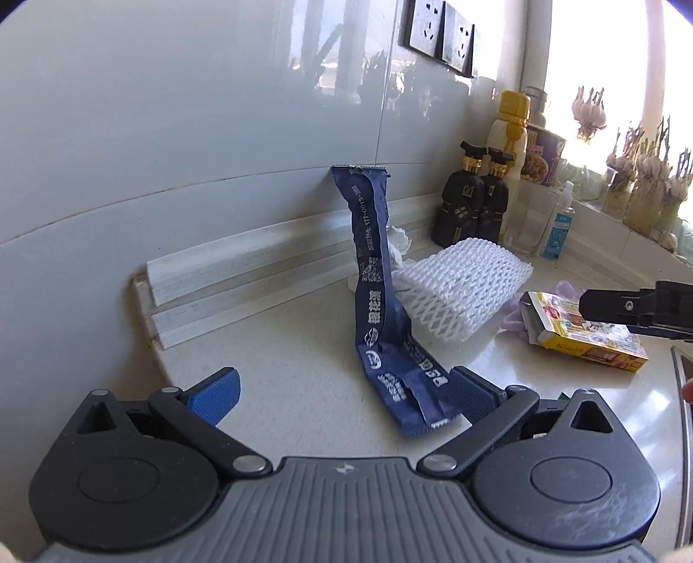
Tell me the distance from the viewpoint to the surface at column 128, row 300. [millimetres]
Around 207 millimetres.
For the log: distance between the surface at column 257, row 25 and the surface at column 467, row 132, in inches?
About 16 inches, straight-line.
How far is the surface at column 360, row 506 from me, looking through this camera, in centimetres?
I'd say 4 centimetres.
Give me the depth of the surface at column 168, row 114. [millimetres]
168 millimetres, roughly.
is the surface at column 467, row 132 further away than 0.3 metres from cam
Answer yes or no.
Yes.
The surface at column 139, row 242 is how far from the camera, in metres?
It's roughly 0.20 metres from the lens.
